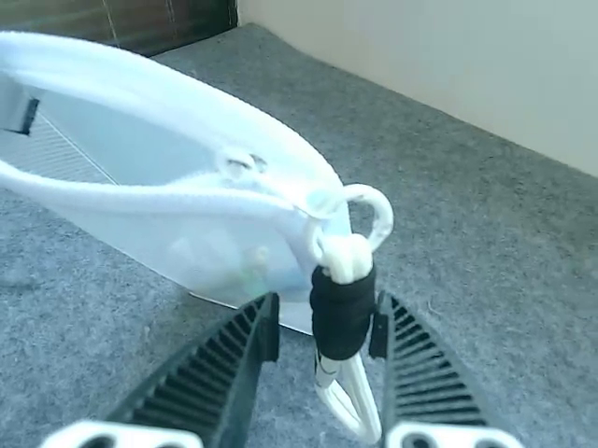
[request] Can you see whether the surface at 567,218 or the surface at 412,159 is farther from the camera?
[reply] the surface at 412,159
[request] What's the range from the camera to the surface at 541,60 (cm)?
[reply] approx. 38.5 cm
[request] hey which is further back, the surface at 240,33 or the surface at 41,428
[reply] the surface at 240,33
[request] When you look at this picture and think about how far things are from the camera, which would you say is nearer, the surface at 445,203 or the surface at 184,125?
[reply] the surface at 184,125
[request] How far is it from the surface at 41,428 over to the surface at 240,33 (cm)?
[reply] approx. 58.9 cm
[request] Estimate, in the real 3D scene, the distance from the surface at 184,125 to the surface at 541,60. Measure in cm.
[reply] approx. 39.1 cm
